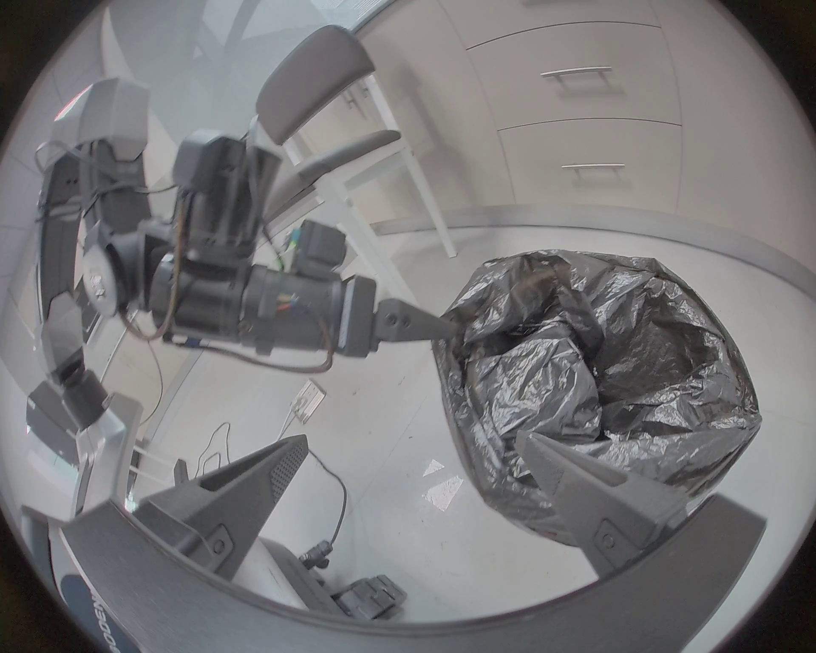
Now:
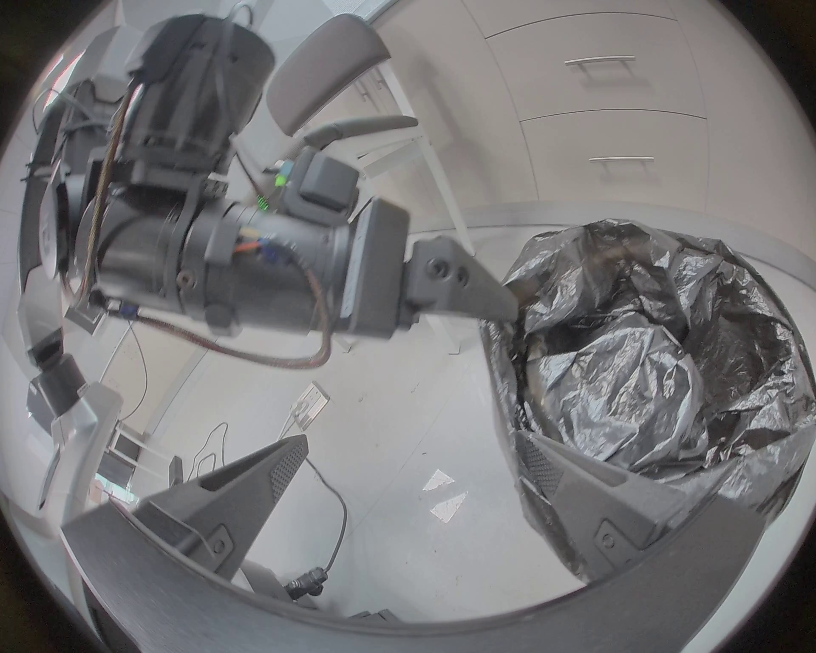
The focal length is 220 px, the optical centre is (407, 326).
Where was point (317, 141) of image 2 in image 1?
[310, 175]
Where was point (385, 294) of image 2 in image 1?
[366, 331]
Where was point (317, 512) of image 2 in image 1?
[320, 495]
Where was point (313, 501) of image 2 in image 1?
[315, 486]
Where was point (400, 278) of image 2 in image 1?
[371, 323]
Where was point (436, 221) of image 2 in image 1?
[420, 222]
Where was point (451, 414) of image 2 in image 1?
[434, 403]
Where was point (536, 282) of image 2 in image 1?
[474, 306]
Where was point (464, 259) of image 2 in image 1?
[407, 310]
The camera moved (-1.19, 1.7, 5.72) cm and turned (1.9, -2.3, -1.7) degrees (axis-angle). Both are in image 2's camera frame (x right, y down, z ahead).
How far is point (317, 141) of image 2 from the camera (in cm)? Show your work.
Same point in image 1: (310, 175)
Lens distortion: too large to triangulate
Depth ~ 18.9 cm
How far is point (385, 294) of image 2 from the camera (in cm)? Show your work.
Same point in image 1: (366, 331)
Lens distortion: small
With the camera's turn undone = (366, 331) rotated by (-1.9, 2.3, 1.7) degrees = (375, 337)
Parallax in y = 337 - 294 = 43 px
Pixels from centre = 337 - 326 = 11 px
Depth = (focal length * move down - pixels from centre * move ahead) / parallax = (220 * 1.7 - 11 * 5.72) / 43 = (374 - 62.92) / 43 = 311.08 / 43 = 7.2 cm
